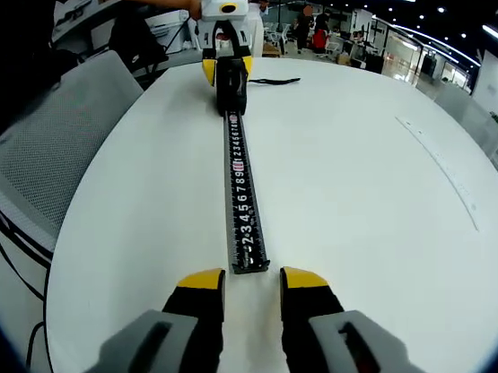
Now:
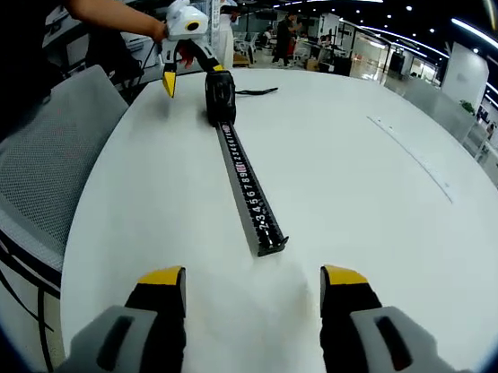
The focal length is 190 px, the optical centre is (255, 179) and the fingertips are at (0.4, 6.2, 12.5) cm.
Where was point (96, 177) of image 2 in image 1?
[97, 166]
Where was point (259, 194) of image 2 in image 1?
[251, 199]
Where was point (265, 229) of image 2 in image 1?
[248, 244]
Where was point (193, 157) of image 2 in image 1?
[192, 148]
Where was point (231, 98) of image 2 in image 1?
[242, 86]
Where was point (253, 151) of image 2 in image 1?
[258, 144]
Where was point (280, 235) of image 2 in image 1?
[263, 255]
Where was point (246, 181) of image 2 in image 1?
[240, 182]
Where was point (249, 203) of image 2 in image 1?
[236, 210]
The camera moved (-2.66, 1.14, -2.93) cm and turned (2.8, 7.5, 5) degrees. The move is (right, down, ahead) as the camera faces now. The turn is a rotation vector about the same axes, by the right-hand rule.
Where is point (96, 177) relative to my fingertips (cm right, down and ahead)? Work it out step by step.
In image 1: (97, 166)
Lens distortion: too large to triangulate
Depth ≈ 21.0 cm
Right of the camera ≈ -23.6 cm
Down from the camera ≈ -0.3 cm
Offset = (right, down, depth) − fingertips = (-23.6, -0.3, 21.0) − (0.4, 6.2, 12.5) = (-24.0, -6.5, 8.5) cm
Between the fingers? no
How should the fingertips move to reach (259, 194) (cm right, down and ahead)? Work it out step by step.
In image 1: (251, 199)
Lens distortion: small
Without the rotation = (251, 199) rotated by (-2.8, -7.5, -5) degrees = (228, 210)
Disparity in x = 228 − 259 = -31 px
Pixels from centre = 228 − 255 = -27 px
Depth = (focal length × move right − pixels from centre × move ahead) ÷ disparity = (190 × (-2.66) − (-27) × (-2.93)) ÷ (-31) = (-505.4 − 79.11) ÷ (-31) = -584.51 ÷ (-31) = 18.9 cm
Right of the camera = (x − centre x) × depth ÷ focal length = (259 − 255) × 18.9 ÷ 190 = 0.4 cm
Down from the camera = (y − centre y) × depth ÷ focal length = (194 − 179) × 18.9 ÷ 190 = 1.5 cm
Offset = (right, down, depth) − fingertips = (0.4, 1.5, 18.9) − (0.4, 6.2, 12.5) = (0.0, -4.7, 6.4) cm
Between the fingers? no
